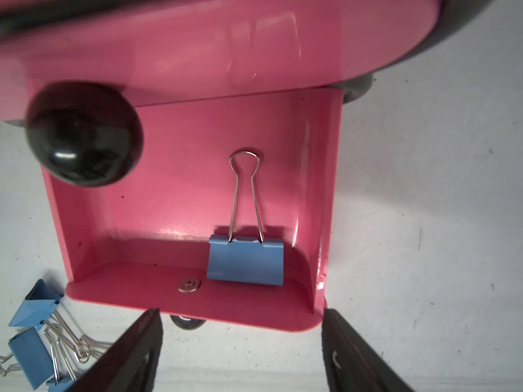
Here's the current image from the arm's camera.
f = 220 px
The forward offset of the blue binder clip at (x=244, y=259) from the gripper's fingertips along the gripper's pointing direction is 5.2 cm.
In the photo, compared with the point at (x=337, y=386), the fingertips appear higher.
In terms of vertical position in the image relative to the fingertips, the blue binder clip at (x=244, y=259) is further up.
